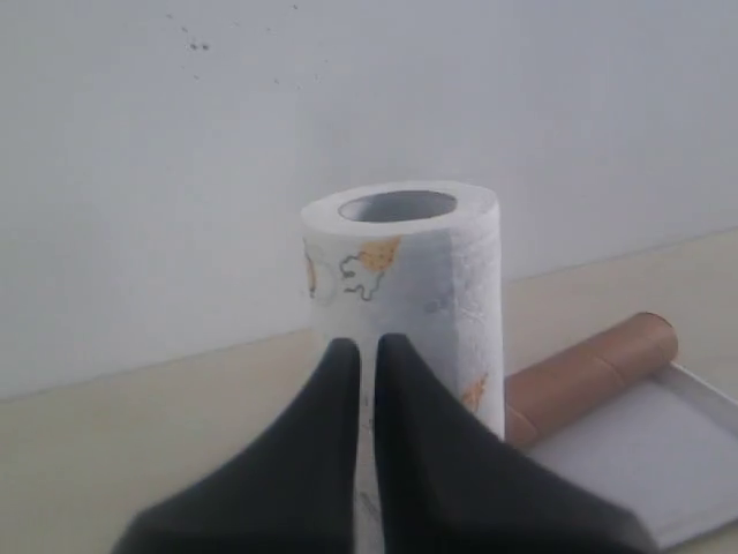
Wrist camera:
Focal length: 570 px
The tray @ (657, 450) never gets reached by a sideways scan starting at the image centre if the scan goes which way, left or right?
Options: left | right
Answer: left
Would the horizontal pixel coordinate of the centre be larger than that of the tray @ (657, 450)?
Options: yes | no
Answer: no
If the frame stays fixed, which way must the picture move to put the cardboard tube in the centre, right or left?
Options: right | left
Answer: left
